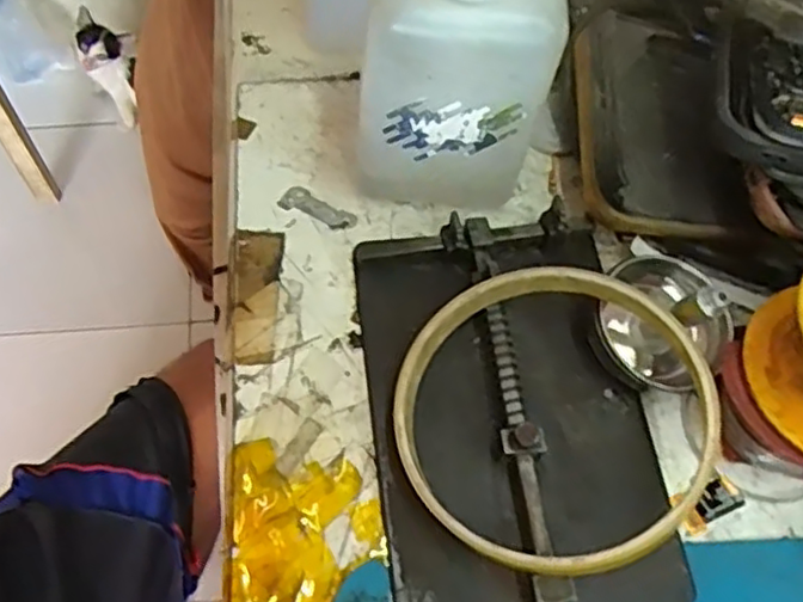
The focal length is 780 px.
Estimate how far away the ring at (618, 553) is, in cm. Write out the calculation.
Edge pixels: (391, 418), (721, 418)
Real span ≈ 8.9 cm
Span in pixels = 721 − 391 = 330 px
Depth = focal length × real span / span in pixels = 780 × 8.9 / 330 = 21.0 cm
